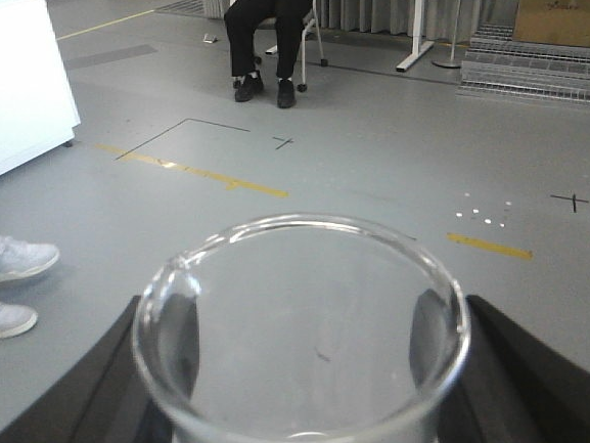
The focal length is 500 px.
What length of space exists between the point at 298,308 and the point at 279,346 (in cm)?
1.2

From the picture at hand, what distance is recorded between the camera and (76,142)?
2.60 metres

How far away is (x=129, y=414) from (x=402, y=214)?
6.286 feet

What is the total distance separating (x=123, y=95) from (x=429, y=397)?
10.976 ft

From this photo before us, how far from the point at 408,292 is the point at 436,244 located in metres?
1.73

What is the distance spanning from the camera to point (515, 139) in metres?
2.43

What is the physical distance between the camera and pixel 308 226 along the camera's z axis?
0.454 feet

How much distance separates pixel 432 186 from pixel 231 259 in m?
2.07

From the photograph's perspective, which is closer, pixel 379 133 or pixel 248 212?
pixel 248 212

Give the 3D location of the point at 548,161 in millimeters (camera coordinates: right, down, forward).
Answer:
(1139, -272, 2245)

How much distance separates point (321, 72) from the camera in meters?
3.36

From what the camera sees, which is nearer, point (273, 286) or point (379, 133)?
point (273, 286)

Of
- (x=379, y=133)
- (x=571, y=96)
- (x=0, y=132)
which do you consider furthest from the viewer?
(x=571, y=96)

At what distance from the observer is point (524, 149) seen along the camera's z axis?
233.6cm

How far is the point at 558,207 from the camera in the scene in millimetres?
1942

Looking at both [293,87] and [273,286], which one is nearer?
[273,286]

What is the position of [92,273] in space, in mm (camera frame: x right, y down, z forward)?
(-682, 175, 1737)

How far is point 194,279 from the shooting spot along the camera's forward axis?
12.1 cm

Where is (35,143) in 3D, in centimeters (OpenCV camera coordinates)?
(-121.2, -36.6, 238.9)

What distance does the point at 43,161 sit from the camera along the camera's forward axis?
2.46 metres

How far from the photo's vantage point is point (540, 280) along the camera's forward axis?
1.61 metres

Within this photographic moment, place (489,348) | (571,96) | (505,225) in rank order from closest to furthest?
(489,348), (505,225), (571,96)

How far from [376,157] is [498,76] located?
1184mm
